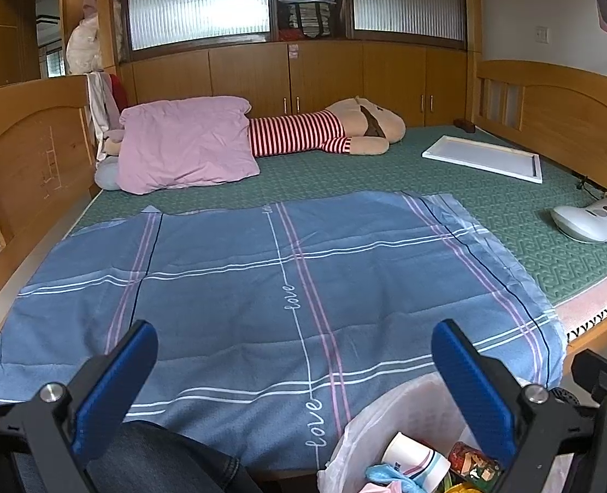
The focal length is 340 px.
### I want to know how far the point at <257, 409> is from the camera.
0.380 m

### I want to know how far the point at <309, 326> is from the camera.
0.514 m

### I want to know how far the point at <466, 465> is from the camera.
0.330 m

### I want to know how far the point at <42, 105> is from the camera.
0.699 m

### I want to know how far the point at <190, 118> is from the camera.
1.130 m

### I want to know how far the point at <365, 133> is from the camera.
1.300 m

